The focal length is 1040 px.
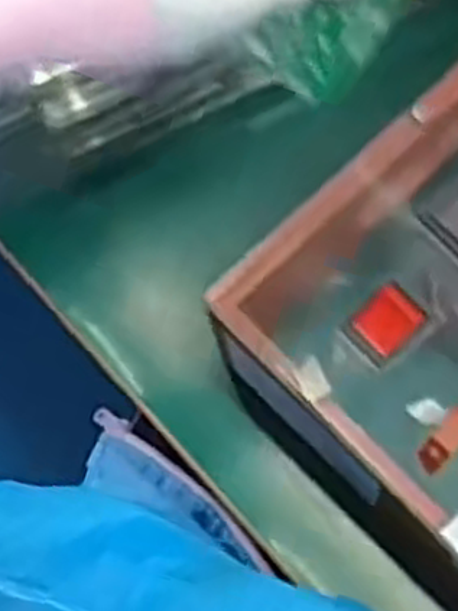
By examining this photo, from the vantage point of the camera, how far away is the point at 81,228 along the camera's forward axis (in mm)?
546

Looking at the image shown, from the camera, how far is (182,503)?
0.59 meters

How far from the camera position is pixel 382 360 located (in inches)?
15.30

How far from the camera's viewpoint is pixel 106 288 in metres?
0.56

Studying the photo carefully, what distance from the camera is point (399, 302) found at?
39.0cm

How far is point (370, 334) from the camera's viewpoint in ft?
1.28

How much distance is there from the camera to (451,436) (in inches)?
14.27

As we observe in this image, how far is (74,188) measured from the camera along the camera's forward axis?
523mm

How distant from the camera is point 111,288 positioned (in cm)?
55.8
